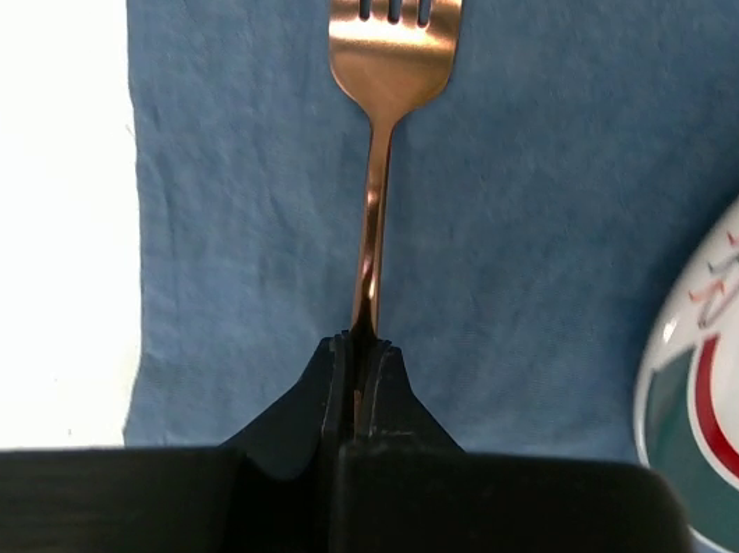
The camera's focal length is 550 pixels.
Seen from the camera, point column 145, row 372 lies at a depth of 18 cm.
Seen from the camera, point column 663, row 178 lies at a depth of 13 cm.
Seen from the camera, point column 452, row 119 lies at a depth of 13 cm.
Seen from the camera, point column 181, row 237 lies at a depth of 15 cm.
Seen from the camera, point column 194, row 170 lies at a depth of 14 cm.
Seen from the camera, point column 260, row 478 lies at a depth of 4 cm.
